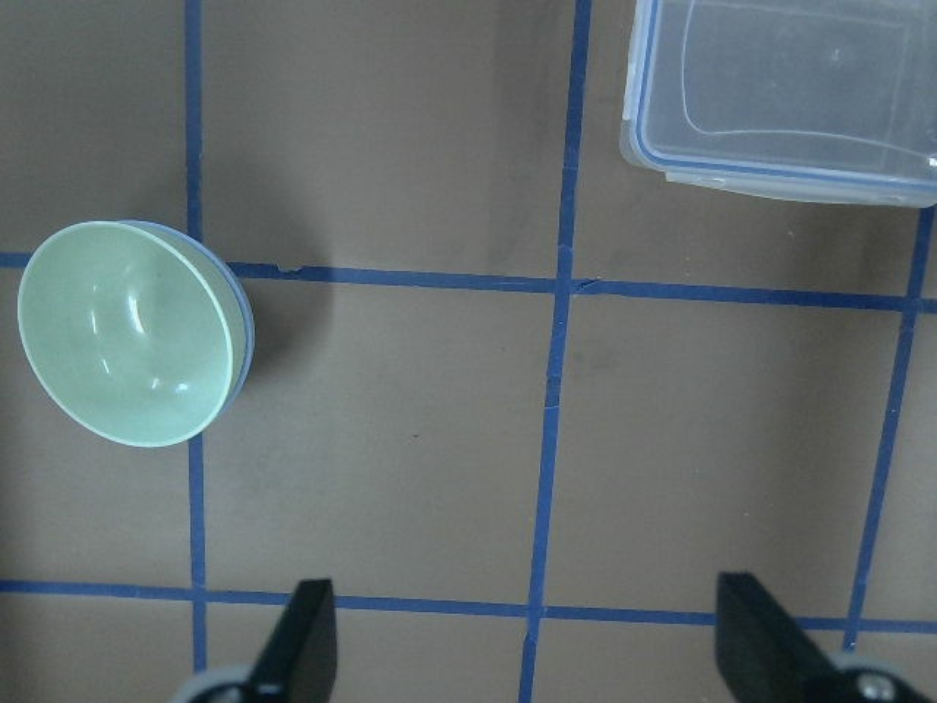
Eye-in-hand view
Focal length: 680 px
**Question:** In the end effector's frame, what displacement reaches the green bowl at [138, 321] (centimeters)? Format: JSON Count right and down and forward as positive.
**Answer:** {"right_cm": -23.3, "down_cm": -4.5, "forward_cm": 29.6}

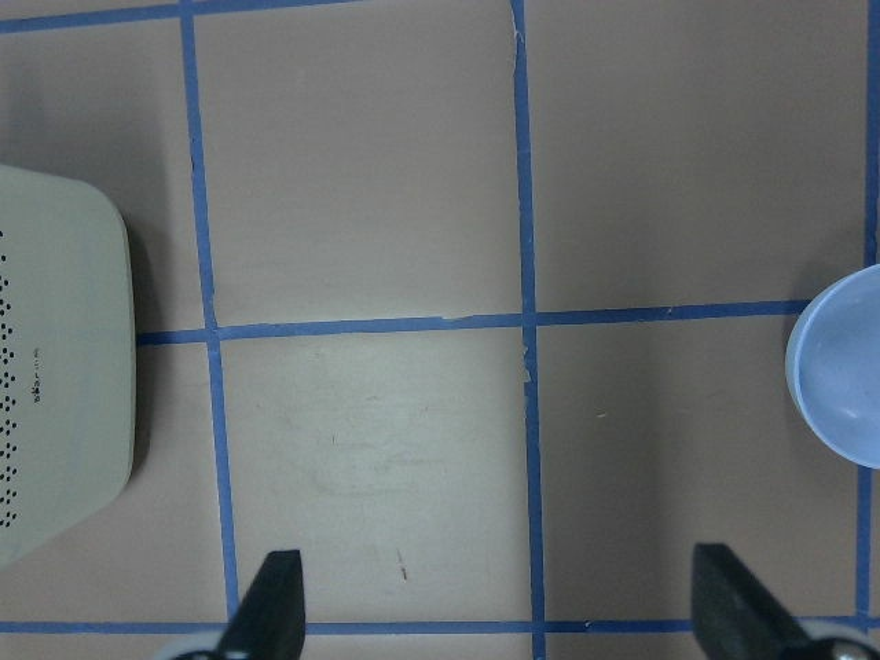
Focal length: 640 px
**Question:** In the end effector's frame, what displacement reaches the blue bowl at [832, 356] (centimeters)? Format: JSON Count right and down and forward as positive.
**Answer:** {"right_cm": 25.9, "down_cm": -0.8, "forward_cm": 29.2}

